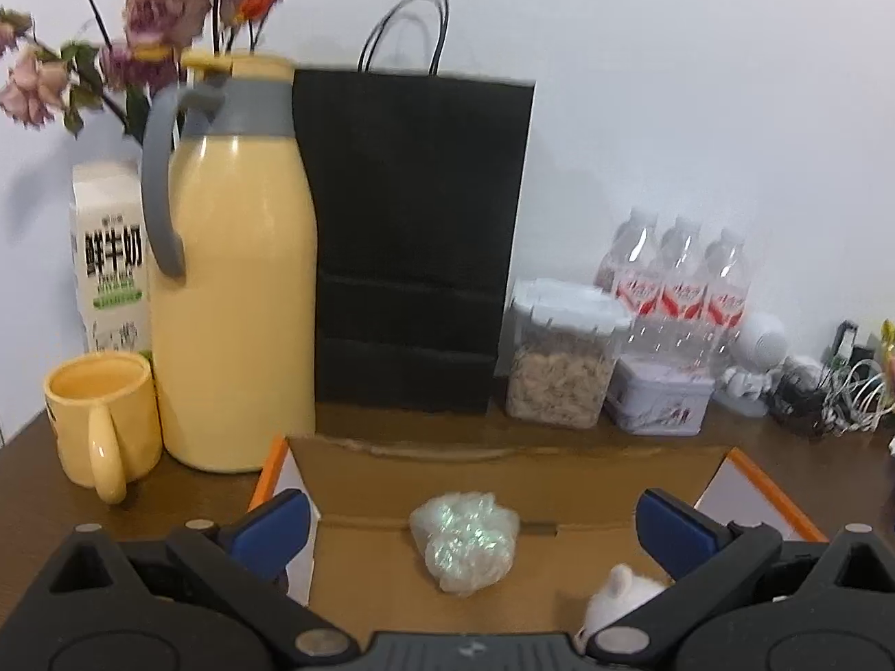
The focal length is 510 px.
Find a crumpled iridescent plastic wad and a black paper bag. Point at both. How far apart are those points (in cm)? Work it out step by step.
Crumpled iridescent plastic wad: at (464, 542), depth ≈ 27.7 cm
Black paper bag: at (416, 237), depth ≈ 45.8 cm
Offset across the image ≈ 22.2 cm
Depth offset = 45.8 - 27.7 = 18.1 cm
Total distance = sqrt(offset across the image^2 + depth offset^2) = sqrt(22.2^2 + 18.1^2) = 28.6 cm
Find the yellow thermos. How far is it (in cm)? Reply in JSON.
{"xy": [231, 291], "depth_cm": 31.8}
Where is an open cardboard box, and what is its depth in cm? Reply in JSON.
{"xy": [506, 470], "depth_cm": 33.3}
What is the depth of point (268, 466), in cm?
26.7
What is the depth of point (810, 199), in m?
0.58
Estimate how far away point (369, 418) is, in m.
0.49
